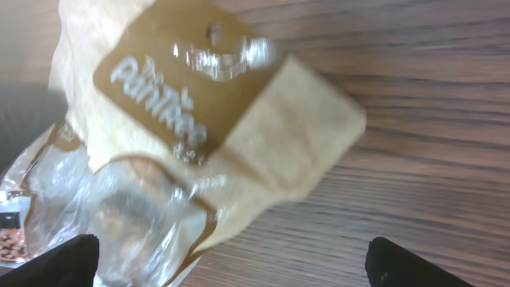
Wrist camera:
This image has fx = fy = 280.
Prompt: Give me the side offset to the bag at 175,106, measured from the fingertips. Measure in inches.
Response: left by 1

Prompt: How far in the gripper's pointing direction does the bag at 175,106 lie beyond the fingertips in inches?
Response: 2

